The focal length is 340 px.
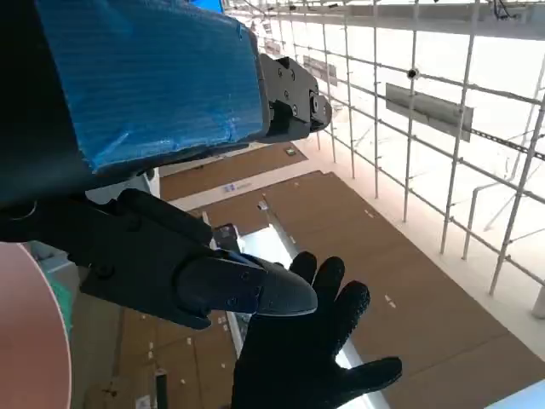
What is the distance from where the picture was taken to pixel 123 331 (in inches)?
99.52

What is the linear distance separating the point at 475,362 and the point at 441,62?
2438mm

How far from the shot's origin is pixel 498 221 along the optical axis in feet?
9.251

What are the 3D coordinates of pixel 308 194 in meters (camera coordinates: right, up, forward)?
(0.424, 0.135, 3.807)

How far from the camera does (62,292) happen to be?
0.528 meters

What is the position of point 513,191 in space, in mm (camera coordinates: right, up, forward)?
(1958, 124, 2669)

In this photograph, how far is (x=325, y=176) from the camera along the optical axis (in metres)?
4.081

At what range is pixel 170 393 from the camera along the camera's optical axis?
82.18 inches

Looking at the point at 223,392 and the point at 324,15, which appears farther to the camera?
the point at 324,15

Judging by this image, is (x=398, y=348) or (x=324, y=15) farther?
(x=324, y=15)

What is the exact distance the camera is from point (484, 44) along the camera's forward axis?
8.421 ft

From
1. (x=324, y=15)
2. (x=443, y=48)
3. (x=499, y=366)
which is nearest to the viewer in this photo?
(x=499, y=366)

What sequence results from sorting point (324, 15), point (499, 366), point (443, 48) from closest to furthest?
1. point (499, 366)
2. point (443, 48)
3. point (324, 15)

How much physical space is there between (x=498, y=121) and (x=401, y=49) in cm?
124.6

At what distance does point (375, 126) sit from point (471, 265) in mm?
1887

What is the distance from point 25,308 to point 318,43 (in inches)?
195.86

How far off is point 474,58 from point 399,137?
115.2cm

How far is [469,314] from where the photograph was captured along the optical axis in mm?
2315

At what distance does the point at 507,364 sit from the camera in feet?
6.602

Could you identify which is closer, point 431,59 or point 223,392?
point 223,392

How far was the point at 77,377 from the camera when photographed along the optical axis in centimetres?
194.7

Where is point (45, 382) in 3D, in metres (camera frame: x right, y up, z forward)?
(-0.200, -0.156, 0.293)

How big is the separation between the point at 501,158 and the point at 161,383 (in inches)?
118.98
